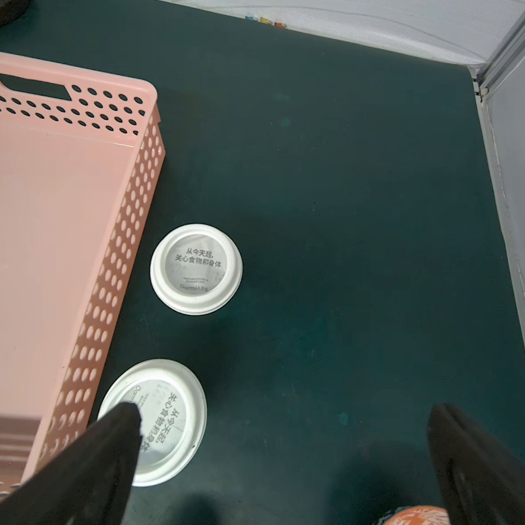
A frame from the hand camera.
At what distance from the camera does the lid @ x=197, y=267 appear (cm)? 25.2
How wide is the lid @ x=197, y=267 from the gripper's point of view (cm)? 7.3
